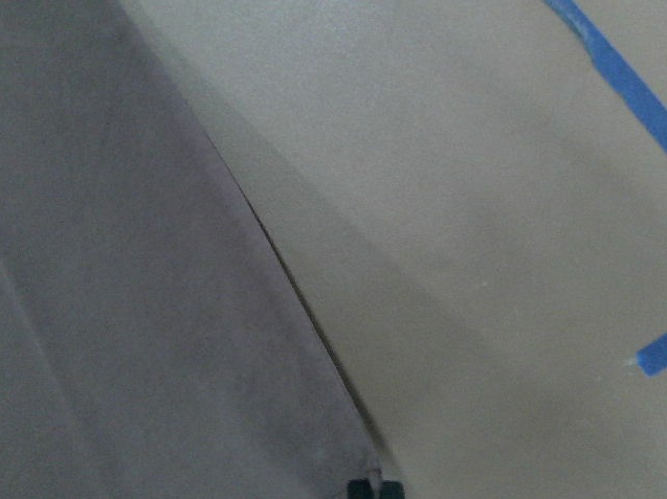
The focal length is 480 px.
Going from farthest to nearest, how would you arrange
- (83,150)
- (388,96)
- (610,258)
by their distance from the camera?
(83,150), (388,96), (610,258)

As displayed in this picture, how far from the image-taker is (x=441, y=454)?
7.52 inches

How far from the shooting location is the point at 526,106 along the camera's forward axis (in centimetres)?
19.3

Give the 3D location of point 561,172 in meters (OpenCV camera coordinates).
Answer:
(0.089, -0.030, 0.189)

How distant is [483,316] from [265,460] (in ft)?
0.340

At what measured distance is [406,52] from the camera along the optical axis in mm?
203

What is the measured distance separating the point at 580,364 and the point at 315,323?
104mm

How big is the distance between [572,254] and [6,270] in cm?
25.4

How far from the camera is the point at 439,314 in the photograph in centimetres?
19.4

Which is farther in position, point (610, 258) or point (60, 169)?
point (60, 169)

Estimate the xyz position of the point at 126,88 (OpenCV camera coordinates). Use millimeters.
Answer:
(-97, -75, 226)

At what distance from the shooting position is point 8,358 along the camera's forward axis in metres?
0.231

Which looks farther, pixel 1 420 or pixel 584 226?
pixel 1 420

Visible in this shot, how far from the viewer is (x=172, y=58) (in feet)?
0.735

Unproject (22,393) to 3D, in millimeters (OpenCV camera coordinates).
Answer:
(-147, 68, 228)

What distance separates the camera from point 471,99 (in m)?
0.197

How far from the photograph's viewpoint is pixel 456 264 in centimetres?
19.4

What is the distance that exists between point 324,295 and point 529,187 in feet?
0.305

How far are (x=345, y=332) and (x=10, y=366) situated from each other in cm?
16.3

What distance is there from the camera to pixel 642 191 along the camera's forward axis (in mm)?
183

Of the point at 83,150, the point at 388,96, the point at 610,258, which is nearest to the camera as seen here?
the point at 610,258

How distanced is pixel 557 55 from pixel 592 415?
0.460ft

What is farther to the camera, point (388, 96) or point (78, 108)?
point (78, 108)
